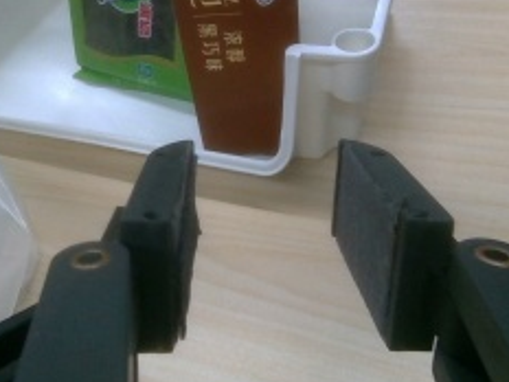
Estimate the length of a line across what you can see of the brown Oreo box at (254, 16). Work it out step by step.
Real span ≈ 5.1 cm
Opposite edges: (178, 20), (296, 15)
Apparent span = √((296 − 178)² + (20 − 15)²) = 118 px
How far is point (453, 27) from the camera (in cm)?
31.2
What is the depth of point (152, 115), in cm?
30.3
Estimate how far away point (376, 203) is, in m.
0.080
